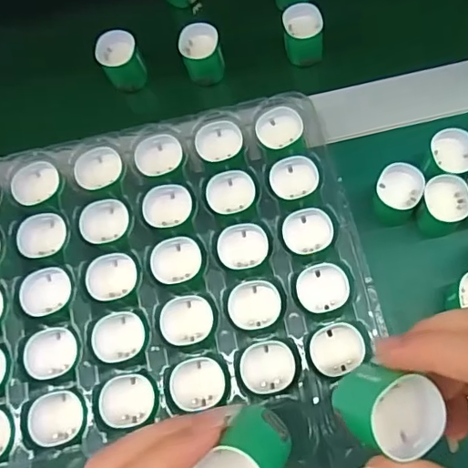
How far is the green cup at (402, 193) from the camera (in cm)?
34.0
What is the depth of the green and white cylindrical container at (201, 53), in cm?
38.7
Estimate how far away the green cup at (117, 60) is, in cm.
38.8
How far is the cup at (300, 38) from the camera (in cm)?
38.9
